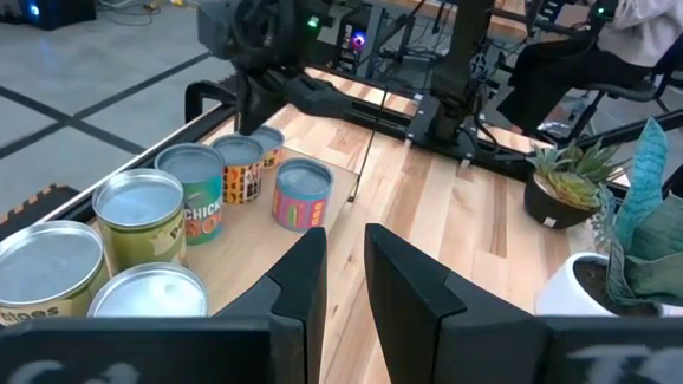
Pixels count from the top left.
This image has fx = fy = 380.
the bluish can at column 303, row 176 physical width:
2 inches
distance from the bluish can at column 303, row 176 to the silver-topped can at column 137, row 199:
7 inches
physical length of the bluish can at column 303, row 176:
3 inches
